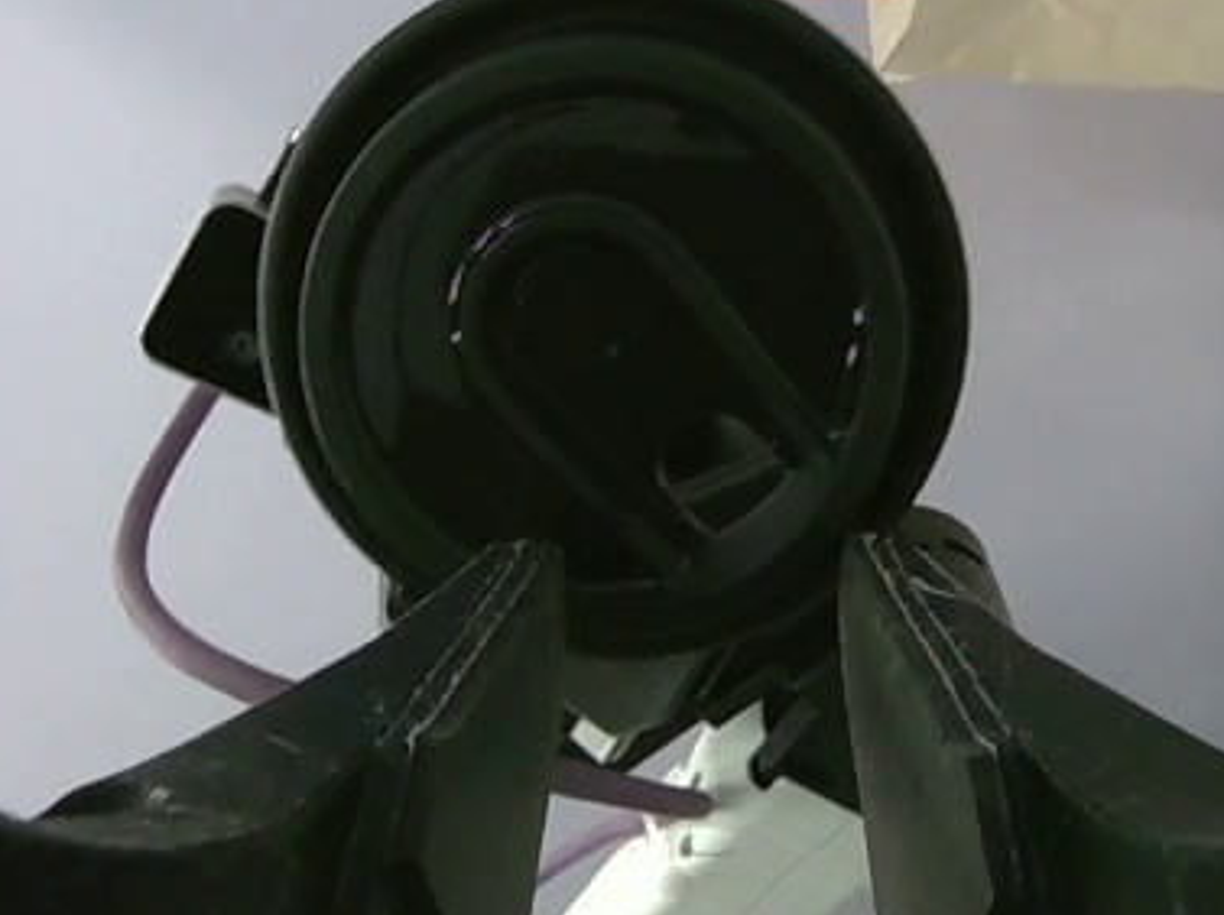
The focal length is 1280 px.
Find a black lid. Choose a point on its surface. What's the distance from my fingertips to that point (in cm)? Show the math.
Where the fingertips would meet: pixel (688, 514), depth ≈ 14.9 cm
Black lid: pixel (608, 309), depth ≈ 15.0 cm
Forward = object depth - fingertip depth = 15.0 - 14.9 = 0.1 cm
Right of the fingertips ≈ -0.9 cm
Down from the fingertips ≈ -2.4 cm
Distance = √(forward² + right² + down²) = √(0.1² + (-0.9)² + (-2.4)²) = 2.6 cm
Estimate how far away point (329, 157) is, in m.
0.146
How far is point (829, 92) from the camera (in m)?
0.146
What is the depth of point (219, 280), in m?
0.281
